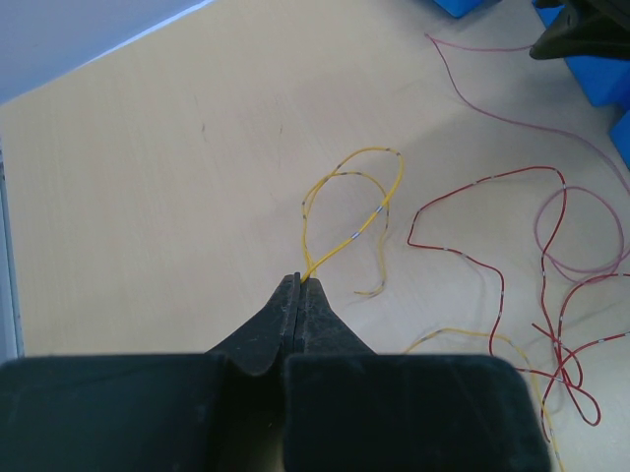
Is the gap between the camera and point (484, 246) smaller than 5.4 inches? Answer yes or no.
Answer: No
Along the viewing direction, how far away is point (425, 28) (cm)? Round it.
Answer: 37
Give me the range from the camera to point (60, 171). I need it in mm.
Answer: 393
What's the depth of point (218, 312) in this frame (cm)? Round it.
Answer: 32
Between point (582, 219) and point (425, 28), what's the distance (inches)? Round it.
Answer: 9
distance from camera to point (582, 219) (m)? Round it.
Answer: 0.29
